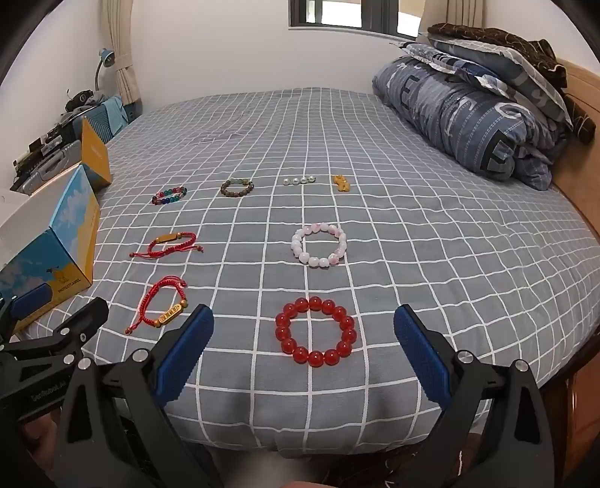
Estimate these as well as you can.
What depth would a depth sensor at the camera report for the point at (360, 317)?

210 mm

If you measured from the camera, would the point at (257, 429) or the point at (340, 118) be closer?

The point at (257, 429)

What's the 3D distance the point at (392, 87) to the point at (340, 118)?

307 mm

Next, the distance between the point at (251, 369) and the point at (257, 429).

53 mm

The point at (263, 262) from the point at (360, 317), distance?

123 mm

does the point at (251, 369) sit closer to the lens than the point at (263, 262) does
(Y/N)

Y

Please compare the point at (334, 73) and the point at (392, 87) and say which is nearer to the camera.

The point at (392, 87)

